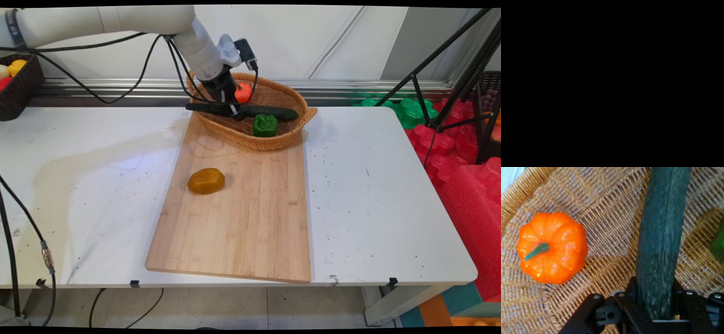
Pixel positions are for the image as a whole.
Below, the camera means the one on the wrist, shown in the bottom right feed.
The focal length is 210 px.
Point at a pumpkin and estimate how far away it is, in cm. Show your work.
Position in the image: (552, 247)
Edges: (516, 248), (587, 248)
Span in pixels = 587 − 516 = 71 px
True span ≈ 7.4 cm
Distance = focal length × true span / span in pixels = 210 × 7.4 / 71 = 21.9 cm
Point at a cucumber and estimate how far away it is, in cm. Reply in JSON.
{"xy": [661, 246], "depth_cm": 14.9}
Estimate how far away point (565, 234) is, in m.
0.222
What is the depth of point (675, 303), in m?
0.147
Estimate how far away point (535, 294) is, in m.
0.267
